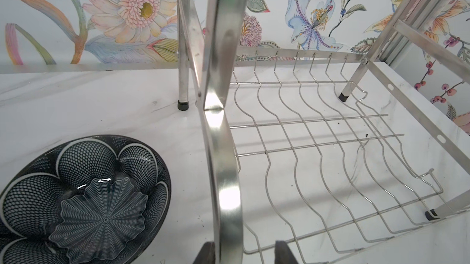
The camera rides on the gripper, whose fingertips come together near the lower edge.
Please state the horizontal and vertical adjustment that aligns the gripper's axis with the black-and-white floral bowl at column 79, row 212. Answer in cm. left: 15 centimeters, down: 6 centimeters
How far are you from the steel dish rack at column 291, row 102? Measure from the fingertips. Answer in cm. 32 centimeters
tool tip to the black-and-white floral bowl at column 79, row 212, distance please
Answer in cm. 18 centimeters
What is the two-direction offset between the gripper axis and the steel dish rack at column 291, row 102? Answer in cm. right: 9 centimeters, down: 4 centimeters
